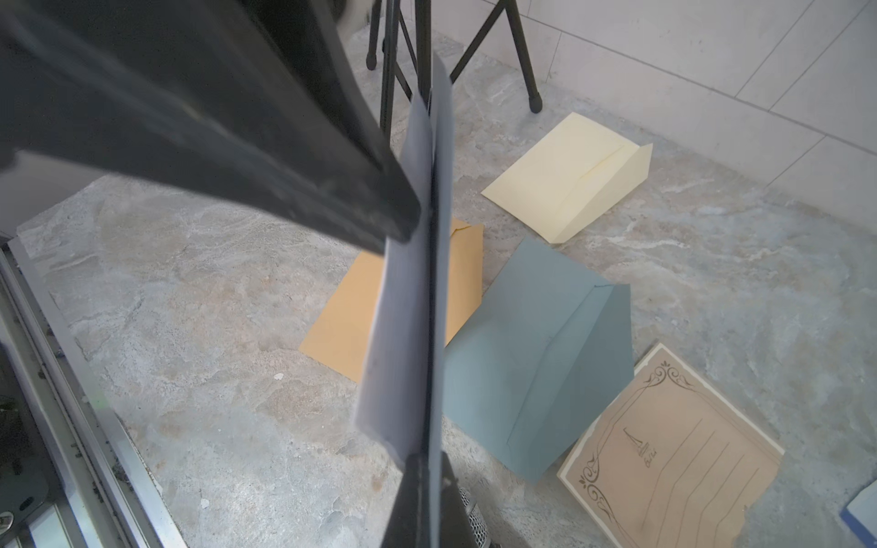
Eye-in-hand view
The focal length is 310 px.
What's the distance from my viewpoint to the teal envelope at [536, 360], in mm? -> approximately 313 mm
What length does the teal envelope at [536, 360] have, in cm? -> approximately 22.3 cm
